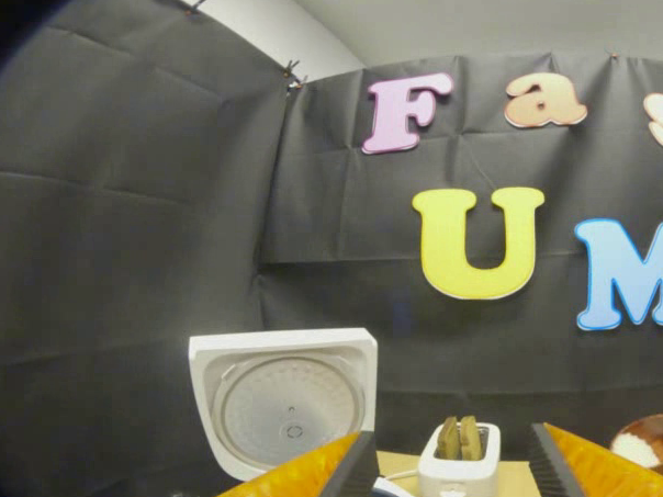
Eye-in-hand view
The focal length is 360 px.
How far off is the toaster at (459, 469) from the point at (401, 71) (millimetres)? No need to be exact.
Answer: 1343 mm
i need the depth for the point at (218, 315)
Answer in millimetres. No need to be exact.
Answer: 1016 mm
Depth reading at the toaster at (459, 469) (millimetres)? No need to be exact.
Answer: 435 mm
